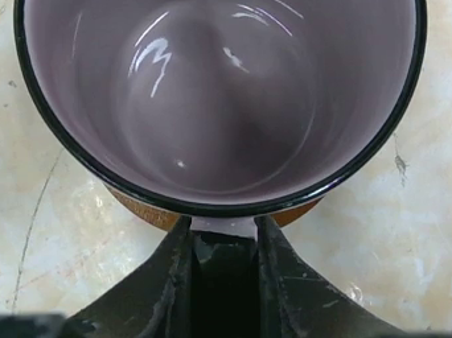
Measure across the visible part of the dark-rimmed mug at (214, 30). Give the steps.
Physical span ≈ 8.7 cm
Edge pixels: (16, 30), (423, 30)
Span in the image = 423 - 16 = 407 px
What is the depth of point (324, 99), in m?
0.165
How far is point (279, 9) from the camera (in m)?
0.165
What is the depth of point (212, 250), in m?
0.114
